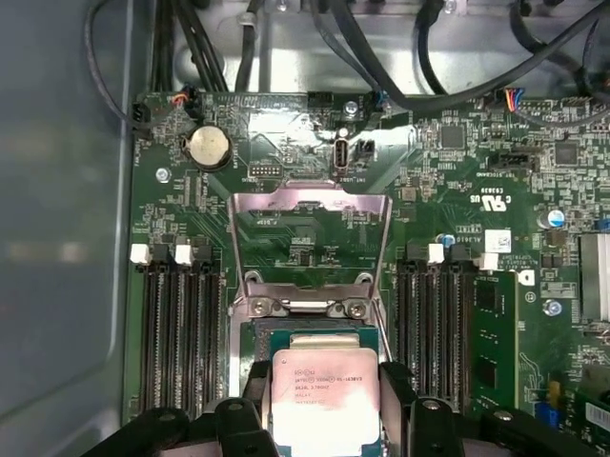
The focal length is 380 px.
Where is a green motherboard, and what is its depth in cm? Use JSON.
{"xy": [488, 327], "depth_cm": 16.6}
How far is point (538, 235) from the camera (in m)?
0.188
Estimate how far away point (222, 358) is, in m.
0.184
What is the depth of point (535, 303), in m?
0.186
